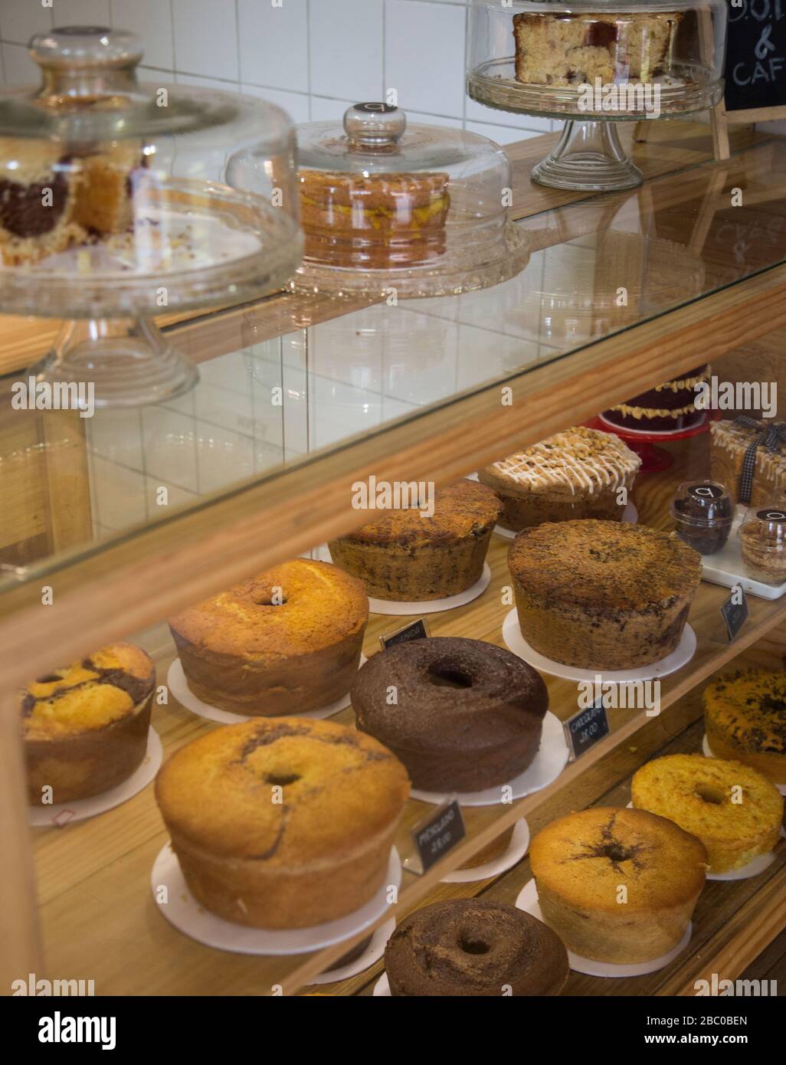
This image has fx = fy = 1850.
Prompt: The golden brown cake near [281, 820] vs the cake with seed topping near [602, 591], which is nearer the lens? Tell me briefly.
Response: The nearer one is the golden brown cake.

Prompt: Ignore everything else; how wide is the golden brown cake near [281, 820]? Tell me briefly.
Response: Close to 0.23 metres.

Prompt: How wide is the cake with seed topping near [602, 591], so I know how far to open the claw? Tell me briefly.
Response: Around 0.22 metres across.

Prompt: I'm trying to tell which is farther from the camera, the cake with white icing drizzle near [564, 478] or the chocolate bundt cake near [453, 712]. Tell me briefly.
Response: the cake with white icing drizzle

